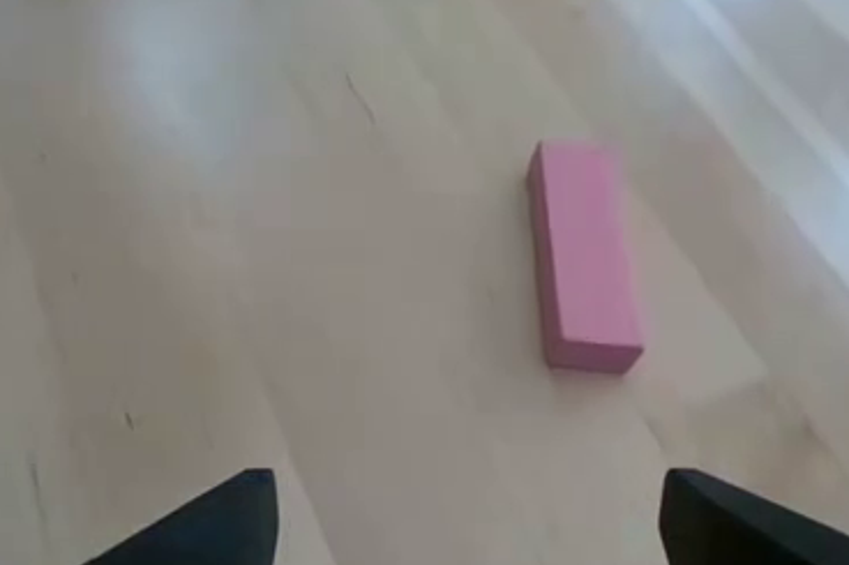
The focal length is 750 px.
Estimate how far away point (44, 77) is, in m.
0.236
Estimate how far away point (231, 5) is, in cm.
26.7
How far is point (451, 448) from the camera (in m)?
0.194
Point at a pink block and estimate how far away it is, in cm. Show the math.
Pixel: (582, 266)
Edge pixels: (537, 261), (627, 253)
Span in pixels = √((627 − 537)² + (261 − 253)²) = 90 px
Real span ≈ 2.6 cm
Distance = focal length × real span / span in pixels = 750 × 2.6 / 90 = 21.7 cm
